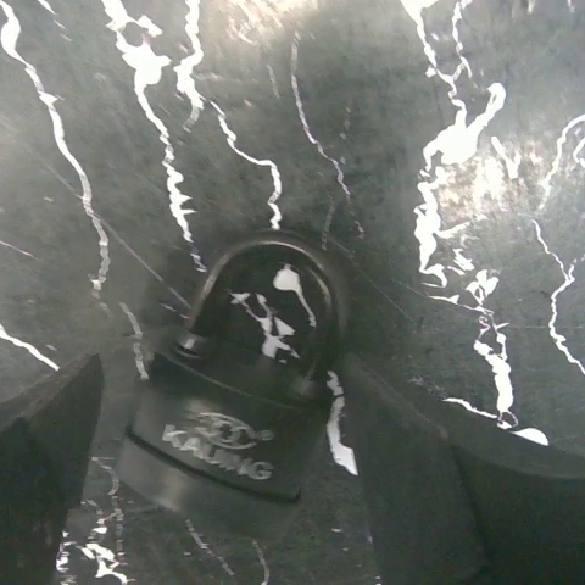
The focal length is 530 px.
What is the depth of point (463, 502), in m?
0.075
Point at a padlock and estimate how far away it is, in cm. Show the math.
Location: (227, 429)
Edge pixels: (194, 520), (294, 235)
Size in the image = √((294 - 194)² + (520 - 235)²) = 302 px
True size ≈ 8.7 cm
Depth = focal length × true size / size in the image = 530 × 8.7 / 302 = 15.3 cm
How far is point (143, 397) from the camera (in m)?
0.154
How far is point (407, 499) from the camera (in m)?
0.099
